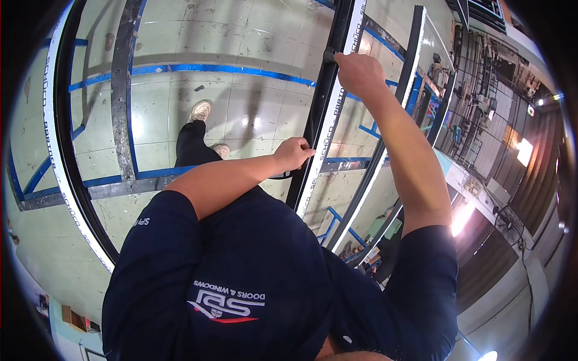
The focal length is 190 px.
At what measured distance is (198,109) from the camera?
3.265ft

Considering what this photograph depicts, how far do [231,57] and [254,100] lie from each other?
36.6 centimetres

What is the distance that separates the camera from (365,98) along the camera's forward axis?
0.292 metres

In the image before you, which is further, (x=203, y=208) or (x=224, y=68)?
(x=224, y=68)

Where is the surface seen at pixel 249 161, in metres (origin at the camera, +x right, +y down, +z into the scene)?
(-0.075, -0.044, 0.360)

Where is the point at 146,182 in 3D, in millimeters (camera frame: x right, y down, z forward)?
(-365, -6, 377)

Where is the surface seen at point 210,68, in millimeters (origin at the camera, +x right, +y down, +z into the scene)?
(-401, -604, 761)

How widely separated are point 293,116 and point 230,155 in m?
0.594

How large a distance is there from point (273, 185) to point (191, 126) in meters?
1.022

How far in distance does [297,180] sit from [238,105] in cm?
85.5

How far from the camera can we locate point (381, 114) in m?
0.275

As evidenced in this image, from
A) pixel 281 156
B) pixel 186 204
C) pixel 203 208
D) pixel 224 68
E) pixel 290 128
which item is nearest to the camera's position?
pixel 186 204

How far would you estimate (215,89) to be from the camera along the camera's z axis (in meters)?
1.014

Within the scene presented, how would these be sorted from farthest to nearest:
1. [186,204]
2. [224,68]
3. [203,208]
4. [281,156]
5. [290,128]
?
[290,128] > [224,68] > [281,156] > [203,208] > [186,204]

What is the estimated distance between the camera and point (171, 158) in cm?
111.3

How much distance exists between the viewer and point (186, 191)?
0.247 meters

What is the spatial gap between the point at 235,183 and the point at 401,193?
298mm

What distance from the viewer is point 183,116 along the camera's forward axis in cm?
100.6

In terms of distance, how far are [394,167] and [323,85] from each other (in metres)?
0.313

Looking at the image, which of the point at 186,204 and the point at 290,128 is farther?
the point at 290,128

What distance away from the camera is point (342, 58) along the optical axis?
0.981ft

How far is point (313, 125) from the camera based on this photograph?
0.515 m
